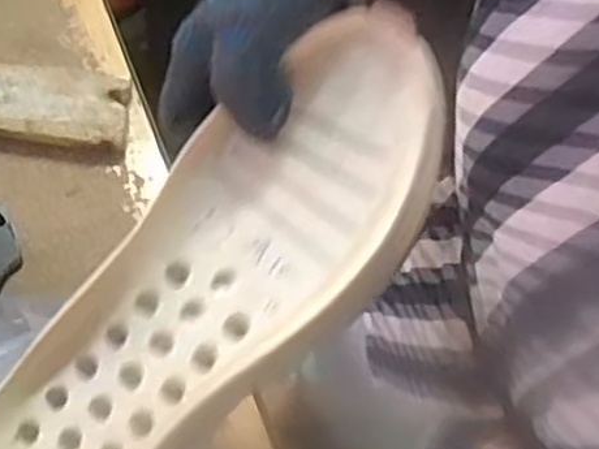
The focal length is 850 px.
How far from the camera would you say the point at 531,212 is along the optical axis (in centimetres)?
26.7

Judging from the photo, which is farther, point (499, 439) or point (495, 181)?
point (499, 439)

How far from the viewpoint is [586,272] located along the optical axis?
0.843 feet

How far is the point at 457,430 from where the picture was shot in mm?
463

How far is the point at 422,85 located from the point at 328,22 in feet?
0.161

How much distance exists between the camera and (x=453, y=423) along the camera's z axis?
0.465 metres

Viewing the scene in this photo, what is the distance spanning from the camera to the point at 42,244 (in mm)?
598

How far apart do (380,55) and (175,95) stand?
0.324 ft

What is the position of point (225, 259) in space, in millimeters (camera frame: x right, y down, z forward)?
(-32, 15, 366)

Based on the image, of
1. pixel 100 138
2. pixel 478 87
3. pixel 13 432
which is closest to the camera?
pixel 478 87

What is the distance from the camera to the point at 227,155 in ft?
1.237

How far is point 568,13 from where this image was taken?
237 millimetres

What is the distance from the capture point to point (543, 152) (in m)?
0.257

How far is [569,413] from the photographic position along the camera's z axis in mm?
277

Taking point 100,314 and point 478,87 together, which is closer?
point 478,87

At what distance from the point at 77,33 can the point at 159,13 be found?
3.092ft

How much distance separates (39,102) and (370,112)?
35.7cm

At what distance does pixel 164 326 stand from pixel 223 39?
0.401 ft

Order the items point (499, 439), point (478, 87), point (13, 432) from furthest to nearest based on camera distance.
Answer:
point (499, 439), point (13, 432), point (478, 87)

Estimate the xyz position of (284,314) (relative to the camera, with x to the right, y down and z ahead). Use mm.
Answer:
(-7, 37, 350)

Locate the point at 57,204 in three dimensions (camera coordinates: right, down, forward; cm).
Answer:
(-18.0, -1.5, 62.0)

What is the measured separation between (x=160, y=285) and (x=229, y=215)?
43mm

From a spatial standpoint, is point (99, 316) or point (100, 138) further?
point (100, 138)
